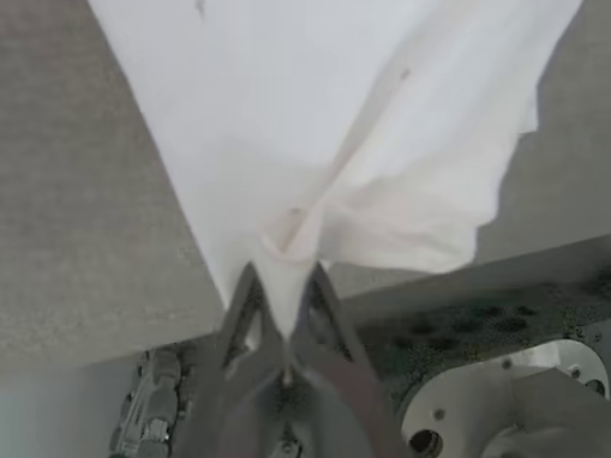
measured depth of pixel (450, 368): 0.491 m
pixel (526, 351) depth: 0.524 m
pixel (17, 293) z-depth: 0.177 m
